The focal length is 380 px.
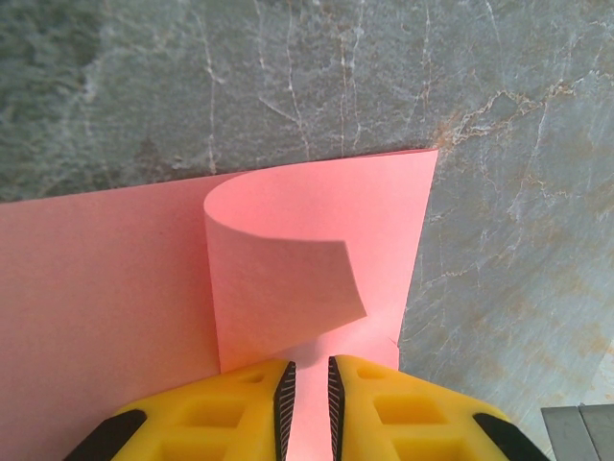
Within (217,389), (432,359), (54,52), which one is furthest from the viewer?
(432,359)

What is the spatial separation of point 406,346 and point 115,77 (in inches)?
4.56

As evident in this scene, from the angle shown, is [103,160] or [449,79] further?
[449,79]

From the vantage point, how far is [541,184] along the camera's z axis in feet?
0.500

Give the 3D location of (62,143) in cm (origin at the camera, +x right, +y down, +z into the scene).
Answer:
(-3.1, -1.1, 4.8)

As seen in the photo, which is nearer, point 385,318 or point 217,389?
point 217,389

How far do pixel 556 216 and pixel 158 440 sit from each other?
19.2 cm

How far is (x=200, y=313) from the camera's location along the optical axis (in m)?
0.071

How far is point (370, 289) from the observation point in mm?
101

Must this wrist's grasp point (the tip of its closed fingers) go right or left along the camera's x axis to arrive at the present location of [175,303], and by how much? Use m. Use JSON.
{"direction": "left", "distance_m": 0.024}

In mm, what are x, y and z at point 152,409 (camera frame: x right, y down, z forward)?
(-26, 31, 64)

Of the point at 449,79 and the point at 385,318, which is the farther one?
the point at 385,318

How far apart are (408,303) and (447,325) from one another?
36 millimetres

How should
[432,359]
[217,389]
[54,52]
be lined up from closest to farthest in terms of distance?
[54,52]
[217,389]
[432,359]

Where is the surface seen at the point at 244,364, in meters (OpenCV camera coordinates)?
(-0.013, 0.029, 0.083)

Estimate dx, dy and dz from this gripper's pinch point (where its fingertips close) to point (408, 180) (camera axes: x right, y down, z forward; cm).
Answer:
(2.5, -4.7, 0.0)

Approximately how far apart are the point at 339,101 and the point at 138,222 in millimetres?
43

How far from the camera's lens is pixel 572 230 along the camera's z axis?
20.3 cm

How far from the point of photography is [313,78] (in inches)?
2.65

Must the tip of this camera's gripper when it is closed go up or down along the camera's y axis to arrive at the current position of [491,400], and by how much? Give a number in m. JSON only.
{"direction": "down", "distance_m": 0.069}

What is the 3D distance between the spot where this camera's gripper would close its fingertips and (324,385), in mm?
16

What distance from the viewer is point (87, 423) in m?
0.064

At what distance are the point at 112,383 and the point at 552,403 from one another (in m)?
0.453

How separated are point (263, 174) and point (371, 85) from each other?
0.030 m

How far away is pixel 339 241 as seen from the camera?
8.7 cm

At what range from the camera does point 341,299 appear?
0.312 ft

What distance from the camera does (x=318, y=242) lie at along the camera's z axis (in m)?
0.083
